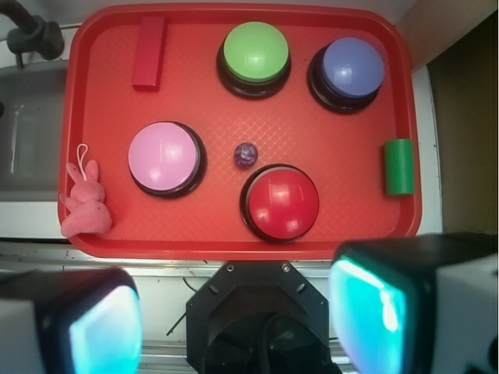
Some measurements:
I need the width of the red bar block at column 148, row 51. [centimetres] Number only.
3.2
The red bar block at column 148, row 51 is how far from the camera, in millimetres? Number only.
294
